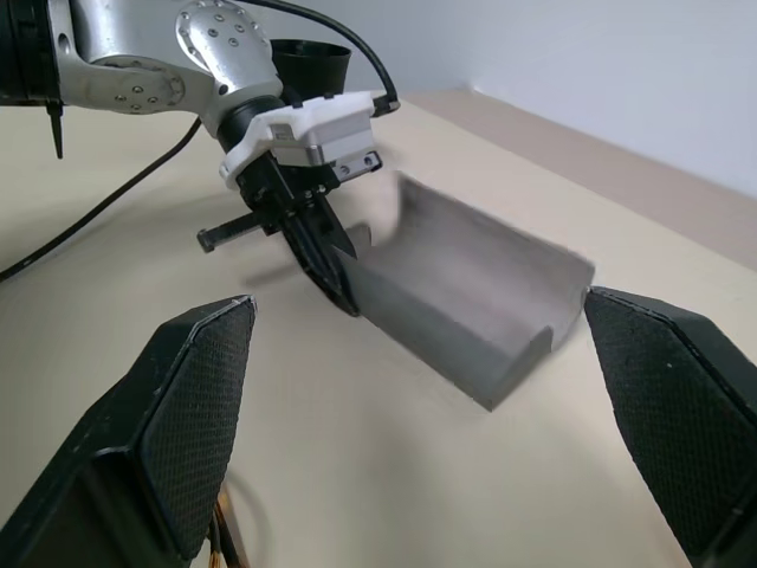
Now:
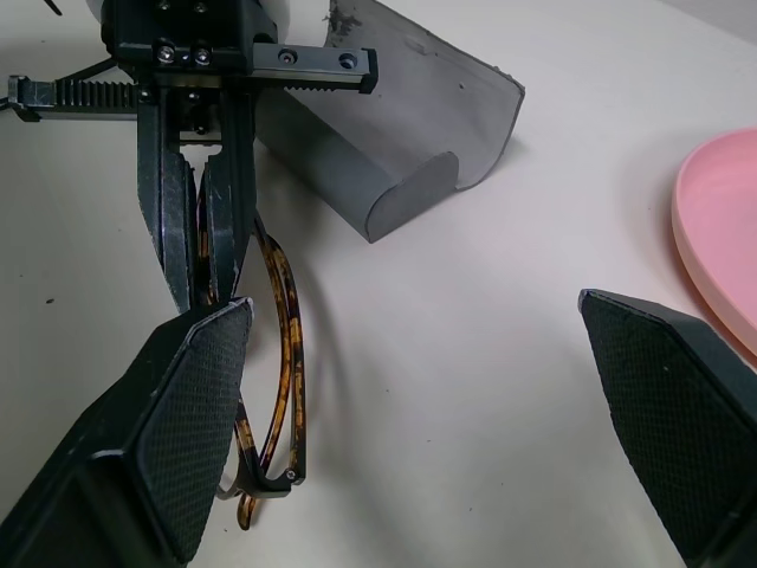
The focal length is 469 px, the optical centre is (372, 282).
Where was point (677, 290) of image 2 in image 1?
out of view
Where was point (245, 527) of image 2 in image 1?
out of view
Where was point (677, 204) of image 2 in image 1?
hidden
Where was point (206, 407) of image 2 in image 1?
on the gripper
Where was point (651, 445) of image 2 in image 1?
on the gripper
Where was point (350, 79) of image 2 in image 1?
moved
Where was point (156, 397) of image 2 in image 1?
on the gripper
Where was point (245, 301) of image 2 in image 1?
on the gripper
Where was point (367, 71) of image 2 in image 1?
moved
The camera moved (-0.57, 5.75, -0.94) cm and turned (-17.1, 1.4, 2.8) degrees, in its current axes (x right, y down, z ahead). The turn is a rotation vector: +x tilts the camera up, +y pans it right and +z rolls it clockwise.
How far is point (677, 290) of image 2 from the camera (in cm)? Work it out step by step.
Match in image 1: out of view, so can't triangulate
Depth by eye ≈ 21.7 cm
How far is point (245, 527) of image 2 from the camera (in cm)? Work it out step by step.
Match in image 1: out of view, so can't triangulate
Depth by eye ≈ 14.3 cm
